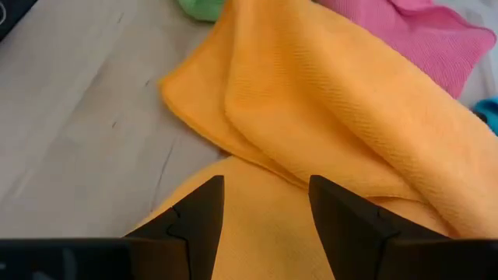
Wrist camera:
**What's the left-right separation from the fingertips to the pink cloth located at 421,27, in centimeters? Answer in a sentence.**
Relative to the jaws, the side-to-side position of the pink cloth located at 421,27 is 16.3 cm to the right.

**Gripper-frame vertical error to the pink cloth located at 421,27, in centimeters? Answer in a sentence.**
The TCP, moving up or down in the tool frame to center on the pink cloth located at 421,27, needs to go 7.4 cm up.

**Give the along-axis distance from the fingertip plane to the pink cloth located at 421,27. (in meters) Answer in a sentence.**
The forward distance from the fingertips along the approach axis to the pink cloth located at 421,27 is 0.178 m.

